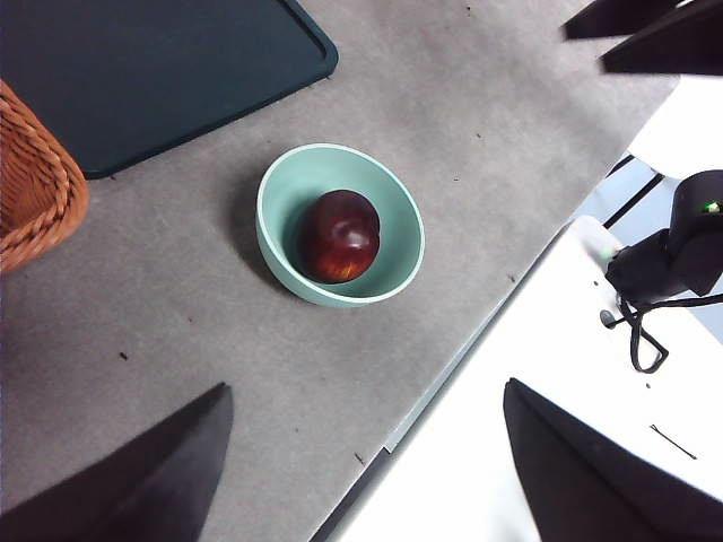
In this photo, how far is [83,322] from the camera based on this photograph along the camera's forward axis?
0.981 feet

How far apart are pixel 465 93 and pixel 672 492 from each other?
528 millimetres

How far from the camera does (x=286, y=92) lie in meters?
0.432

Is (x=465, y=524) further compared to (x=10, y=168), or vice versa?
(x=465, y=524)

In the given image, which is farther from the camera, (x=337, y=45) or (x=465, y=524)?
(x=337, y=45)

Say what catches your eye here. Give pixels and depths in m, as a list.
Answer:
- bowl (279,186): 0.361 m
- plum (338,236): 0.339 m

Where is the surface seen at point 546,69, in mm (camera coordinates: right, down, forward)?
(218, -251, 640)

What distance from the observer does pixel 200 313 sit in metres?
0.331

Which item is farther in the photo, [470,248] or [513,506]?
[470,248]

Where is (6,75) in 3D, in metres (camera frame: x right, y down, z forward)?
(-0.238, -0.129, 0.335)

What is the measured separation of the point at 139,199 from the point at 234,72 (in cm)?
14.2

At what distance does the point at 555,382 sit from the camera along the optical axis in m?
0.436

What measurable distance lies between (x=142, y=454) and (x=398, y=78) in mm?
484

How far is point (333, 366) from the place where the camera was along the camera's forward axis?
1.168ft

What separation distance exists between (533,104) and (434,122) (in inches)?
6.28

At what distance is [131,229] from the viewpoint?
33.3cm

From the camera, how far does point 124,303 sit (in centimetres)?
31.3

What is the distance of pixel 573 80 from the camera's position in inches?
25.82
